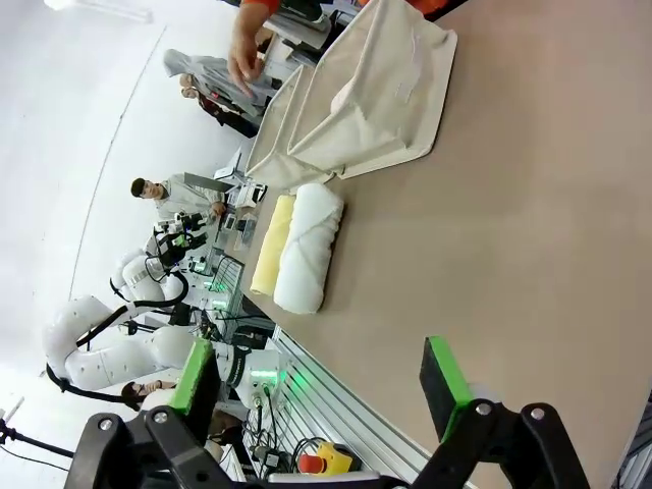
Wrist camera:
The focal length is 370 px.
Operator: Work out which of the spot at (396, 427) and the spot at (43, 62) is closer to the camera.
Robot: The spot at (396, 427)
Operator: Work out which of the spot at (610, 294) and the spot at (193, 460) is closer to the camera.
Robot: The spot at (193, 460)
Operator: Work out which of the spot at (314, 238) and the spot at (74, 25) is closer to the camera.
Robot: The spot at (314, 238)
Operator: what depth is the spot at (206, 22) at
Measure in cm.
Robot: 489.3 cm
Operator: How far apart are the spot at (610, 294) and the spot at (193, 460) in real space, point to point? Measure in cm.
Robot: 26.8 cm
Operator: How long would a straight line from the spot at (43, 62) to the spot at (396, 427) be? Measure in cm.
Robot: 623.7 cm
